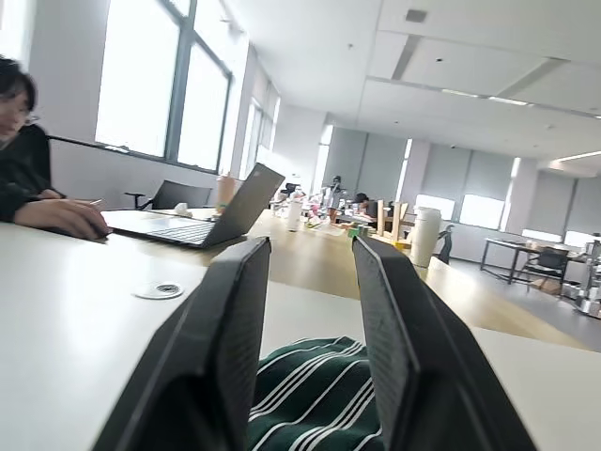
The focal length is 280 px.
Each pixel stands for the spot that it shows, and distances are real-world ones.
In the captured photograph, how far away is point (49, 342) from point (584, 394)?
57.3 centimetres

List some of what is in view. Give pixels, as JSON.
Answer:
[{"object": "open laptop", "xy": [202, 225]}]

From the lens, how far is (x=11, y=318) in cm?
26.0

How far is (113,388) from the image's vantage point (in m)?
0.21

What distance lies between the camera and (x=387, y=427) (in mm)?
68

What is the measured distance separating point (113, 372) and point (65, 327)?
0.294 ft

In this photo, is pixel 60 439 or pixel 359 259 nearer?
pixel 359 259

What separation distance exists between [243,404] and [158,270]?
45.8 centimetres

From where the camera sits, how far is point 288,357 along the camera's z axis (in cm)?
24.6

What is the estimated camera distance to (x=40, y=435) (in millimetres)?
159

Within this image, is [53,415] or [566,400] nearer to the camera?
[53,415]

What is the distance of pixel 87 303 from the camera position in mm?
319

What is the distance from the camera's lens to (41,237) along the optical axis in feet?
1.68

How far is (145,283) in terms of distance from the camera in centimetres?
40.3

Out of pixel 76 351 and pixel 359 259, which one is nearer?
pixel 359 259

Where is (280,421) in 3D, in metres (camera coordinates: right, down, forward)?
(-0.016, 0.125, 0.193)

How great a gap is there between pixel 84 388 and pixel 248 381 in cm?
20.2

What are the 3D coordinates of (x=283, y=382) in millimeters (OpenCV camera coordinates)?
(-16, 112, 220)
